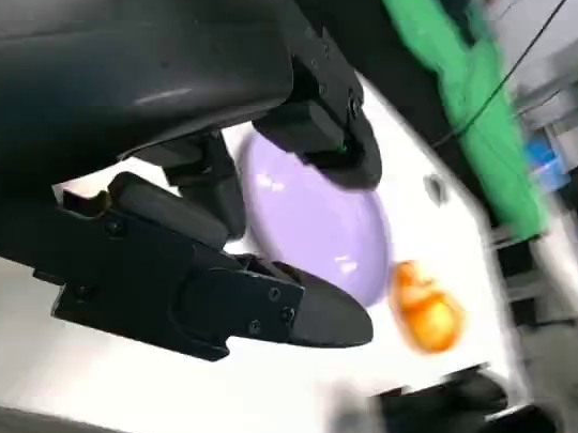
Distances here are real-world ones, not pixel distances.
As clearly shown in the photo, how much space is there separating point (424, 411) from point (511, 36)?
1.856 metres

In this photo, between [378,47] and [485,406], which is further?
[378,47]

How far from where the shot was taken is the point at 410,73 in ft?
2.109

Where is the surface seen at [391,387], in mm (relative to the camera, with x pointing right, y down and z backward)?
(96, 162, -396)

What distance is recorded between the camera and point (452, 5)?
2.892 ft

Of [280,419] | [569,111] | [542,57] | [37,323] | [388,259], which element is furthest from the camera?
[542,57]

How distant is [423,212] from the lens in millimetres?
622

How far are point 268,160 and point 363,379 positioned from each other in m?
0.210

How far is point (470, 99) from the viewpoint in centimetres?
72.2

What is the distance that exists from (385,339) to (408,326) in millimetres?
41

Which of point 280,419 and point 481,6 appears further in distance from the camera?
point 481,6

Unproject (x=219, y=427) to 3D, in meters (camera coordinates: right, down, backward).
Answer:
(-0.041, 0.127, -0.254)

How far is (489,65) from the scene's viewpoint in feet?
3.280

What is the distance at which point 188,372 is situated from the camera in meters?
0.253

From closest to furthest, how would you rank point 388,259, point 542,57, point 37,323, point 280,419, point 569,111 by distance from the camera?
point 37,323
point 280,419
point 388,259
point 569,111
point 542,57

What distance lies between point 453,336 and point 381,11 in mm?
446

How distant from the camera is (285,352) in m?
0.316

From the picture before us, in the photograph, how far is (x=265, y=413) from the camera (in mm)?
282

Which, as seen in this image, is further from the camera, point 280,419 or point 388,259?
point 388,259

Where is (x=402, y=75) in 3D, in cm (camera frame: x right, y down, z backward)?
(17.7, -22.1, -64.6)

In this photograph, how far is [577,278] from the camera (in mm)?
1114

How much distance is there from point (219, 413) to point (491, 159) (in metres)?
0.671

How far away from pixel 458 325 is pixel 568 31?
68.95 inches
